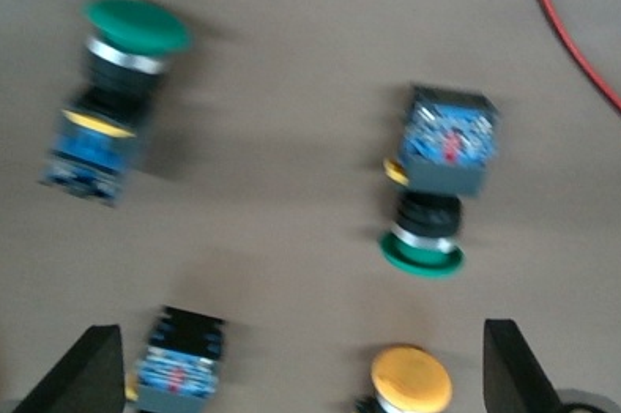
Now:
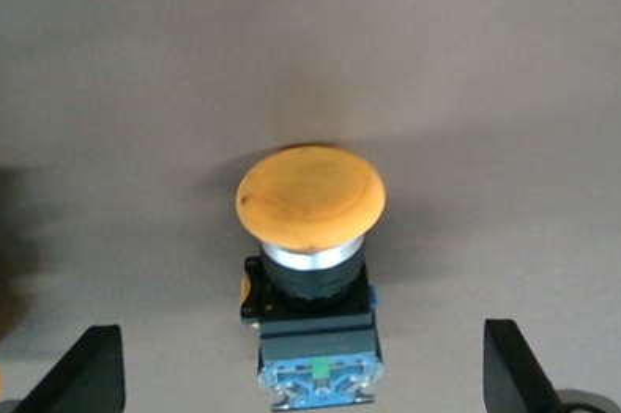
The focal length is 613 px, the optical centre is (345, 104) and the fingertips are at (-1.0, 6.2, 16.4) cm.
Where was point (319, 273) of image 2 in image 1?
out of view
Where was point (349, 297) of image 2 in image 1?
out of view
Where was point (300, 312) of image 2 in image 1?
out of view
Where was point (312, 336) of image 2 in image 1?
out of view
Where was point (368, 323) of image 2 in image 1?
out of view
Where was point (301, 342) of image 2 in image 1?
out of view
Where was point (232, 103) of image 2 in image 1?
[376, 317]
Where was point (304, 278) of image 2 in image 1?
out of view
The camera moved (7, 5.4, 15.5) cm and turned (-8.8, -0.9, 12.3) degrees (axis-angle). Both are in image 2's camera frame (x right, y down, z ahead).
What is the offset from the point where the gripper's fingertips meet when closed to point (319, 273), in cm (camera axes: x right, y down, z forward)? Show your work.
Same point in image 1: out of view, so can't triangulate
Estimated depth ≈ 16.0 cm
Right of the camera = (x − centre x) × depth ÷ focal length = (319 − 345) × 16.0 ÷ 613 = -0.7 cm
Down from the camera = (y − centre y) × depth ÷ focal length = (273 − 104) × 16.0 ÷ 613 = 4.4 cm
From the fingertips = (right, down, depth) − fingertips = (-0.7, 4.4, 16.0) − (-1.0, 6.2, 16.4) = (0.3, -1.8, -0.4) cm
Between the fingers? no
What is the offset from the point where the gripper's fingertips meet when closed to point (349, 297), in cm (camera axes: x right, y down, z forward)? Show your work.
Same point in image 1: out of view, so can't triangulate
Estimated depth ≈ 17.4 cm
Right of the camera = (x − centre x) × depth ÷ focal length = (349 − 345) × 17.4 ÷ 613 = 0.1 cm
Down from the camera = (y − centre y) × depth ÷ focal length = (297 − 104) × 17.4 ÷ 613 = 5.5 cm
From the fingertips = (right, down, depth) − fingertips = (0.1, 5.5, 17.4) − (-1.0, 6.2, 16.4) = (1.1, -0.7, 1.0) cm
Between the fingers? maybe
